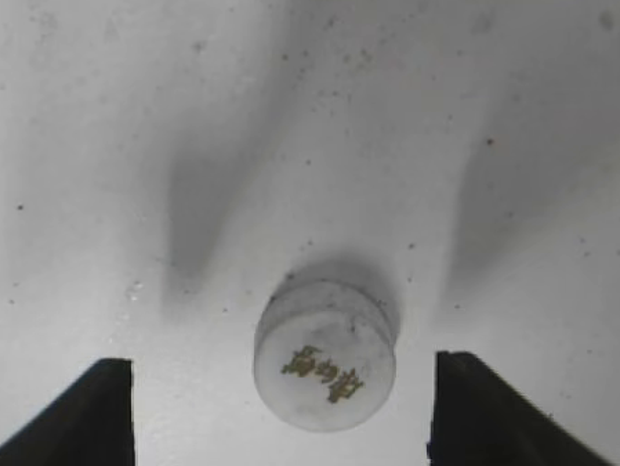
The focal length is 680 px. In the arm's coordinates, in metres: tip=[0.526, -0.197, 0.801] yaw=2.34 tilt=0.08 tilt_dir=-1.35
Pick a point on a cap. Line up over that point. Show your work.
Cap: pixel (325, 356)
Spot straight below the gripper: (288, 372)
Offset right in the picture ~ 0.008 m
Offset up in the picture ~ 0.004 m
Picture right, in the arm's axes = (cos(yaw), sin(yaw)) = (cos(2.34), sin(2.34)) = (-0.696, 0.718)
Picture up, in the arm's axes = (-sin(yaw), cos(yaw)) = (-0.718, -0.696)
Move = offset right * picture right + offset up * picture up = 0.008 * (-0.696, 0.718) + 0.004 * (-0.718, -0.696) = (-0.008, 0.003) m
New position = tip + move = (0.526, -0.197) + (-0.008, 0.003) = (0.518, -0.194) m
Length of the move = sqrt((-0.008)**2 + 0.003**2) = 0.009 m
Lined up before moving (within 0.02 m)? 0.009 < 0.02, so yes
